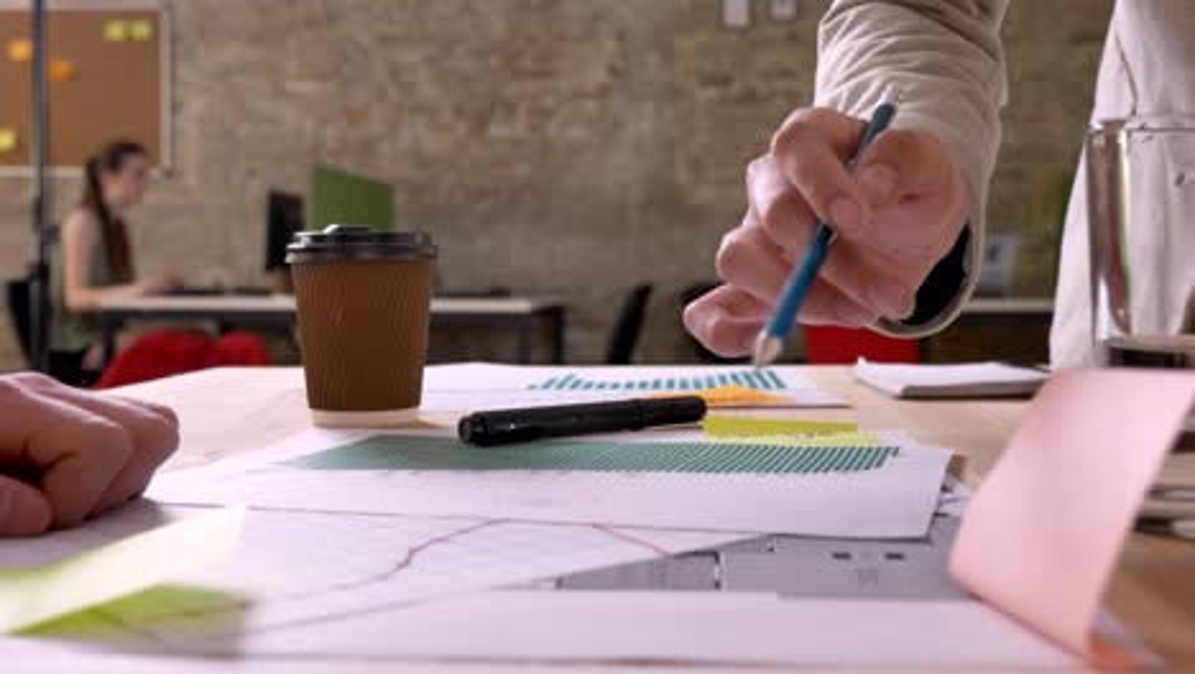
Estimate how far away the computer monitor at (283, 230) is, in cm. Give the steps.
Edges: (284, 190), (282, 272)
Real span across the line of sight ≈ 30.8 cm
Span in pixels = √((284 − 282)² + (272 − 190)²) = 82 px
Focal length ≈ 1210 px
Depth = focal length × real span ÷ span in pixels = 1210 × 30.8 ÷ 82 = 454.5 cm
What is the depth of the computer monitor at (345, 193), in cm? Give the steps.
Edges: (307, 200), (395, 200)
Real span across the line of sight ≈ 29.5 cm
Span in pixels = 395 − 307 = 88 px
Depth = focal length × real span ÷ span in pixels = 1210 × 29.5 ÷ 88 = 405.6 cm
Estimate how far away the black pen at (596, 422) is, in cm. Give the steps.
Edges: (458, 431), (707, 410)
Real span across the line of sight ≈ 18.0 cm
Span in pixels = √((707 − 458)² + (431 − 410)²) = 250 px
Depth = focal length × real span ÷ span in pixels = 1210 × 18.0 ÷ 250 = 87.1 cm
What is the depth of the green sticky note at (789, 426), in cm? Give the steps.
Edges: (700, 425), (857, 425)
Real span across the line of sight ≈ 11.9 cm
Span in pixels = 857 − 700 = 157 px
Depth = focal length × real span ÷ span in pixels = 1210 × 11.9 ÷ 157 = 91.7 cm
